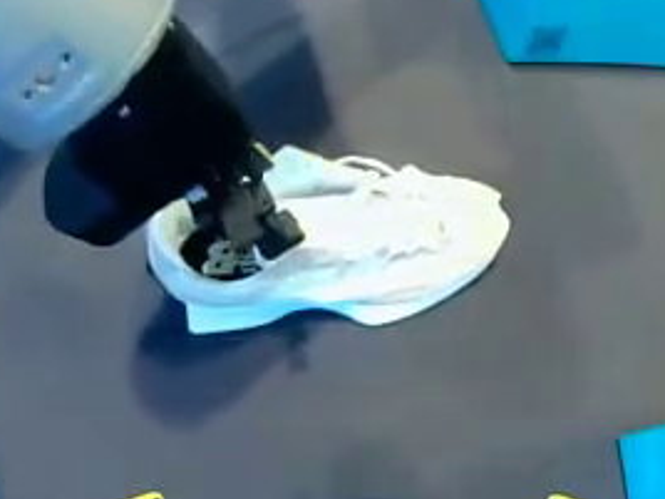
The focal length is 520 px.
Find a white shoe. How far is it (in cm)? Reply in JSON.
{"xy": [398, 237], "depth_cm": 37.6}
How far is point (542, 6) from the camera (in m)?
0.43
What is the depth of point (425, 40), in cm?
53.2
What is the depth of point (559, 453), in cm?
40.4
